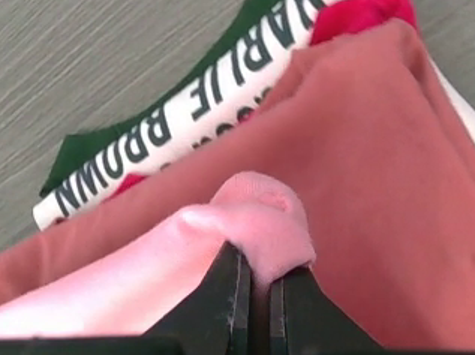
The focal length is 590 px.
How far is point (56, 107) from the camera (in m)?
0.356
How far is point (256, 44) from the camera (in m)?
0.274
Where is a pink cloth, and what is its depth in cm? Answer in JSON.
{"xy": [357, 14], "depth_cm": 24.2}
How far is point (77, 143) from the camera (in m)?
0.340
